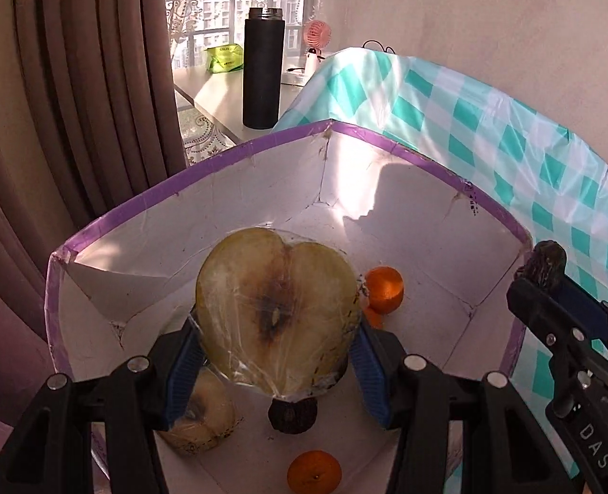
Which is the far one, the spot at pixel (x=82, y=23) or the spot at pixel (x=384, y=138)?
the spot at pixel (x=82, y=23)
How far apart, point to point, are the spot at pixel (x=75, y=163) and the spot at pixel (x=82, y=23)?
36.4 centimeters
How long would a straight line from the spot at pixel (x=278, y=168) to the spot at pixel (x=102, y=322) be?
22.7 centimeters
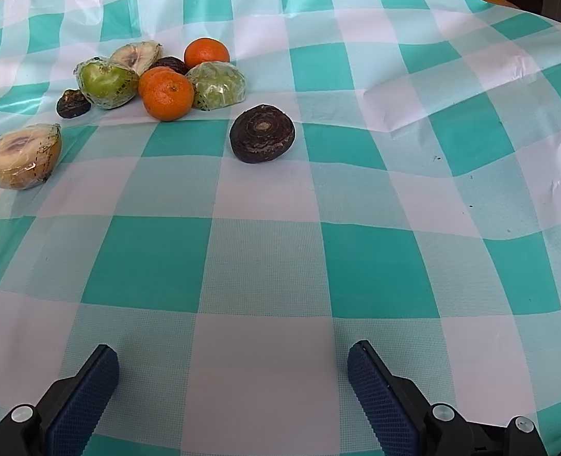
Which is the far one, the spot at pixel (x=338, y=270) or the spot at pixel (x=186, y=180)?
the spot at pixel (x=186, y=180)
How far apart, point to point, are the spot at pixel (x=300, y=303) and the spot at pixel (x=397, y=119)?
19.6 centimeters
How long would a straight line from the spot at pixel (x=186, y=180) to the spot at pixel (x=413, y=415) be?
17.0 centimeters
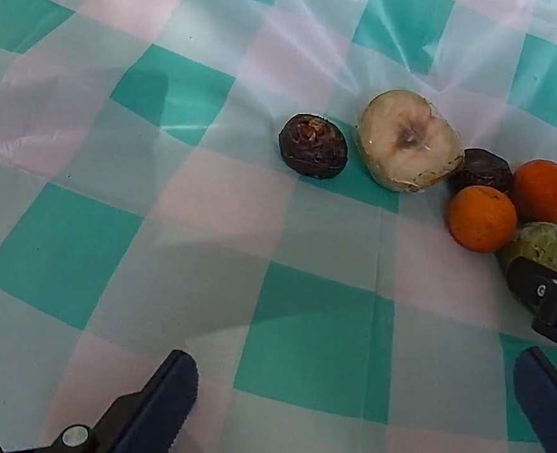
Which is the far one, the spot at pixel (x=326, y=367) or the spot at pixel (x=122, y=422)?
the spot at pixel (x=326, y=367)
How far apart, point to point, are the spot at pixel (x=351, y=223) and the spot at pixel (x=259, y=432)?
11.1 centimeters
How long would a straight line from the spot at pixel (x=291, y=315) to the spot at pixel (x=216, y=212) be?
5.9 centimeters
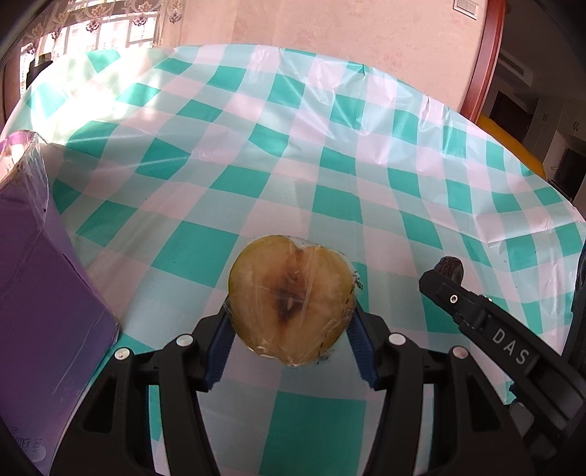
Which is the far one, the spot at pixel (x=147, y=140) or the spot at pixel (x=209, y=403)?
the spot at pixel (x=147, y=140)
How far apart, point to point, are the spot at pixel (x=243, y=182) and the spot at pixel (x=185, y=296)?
15.2 centimeters
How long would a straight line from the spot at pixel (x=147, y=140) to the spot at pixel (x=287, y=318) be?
26.7 centimeters
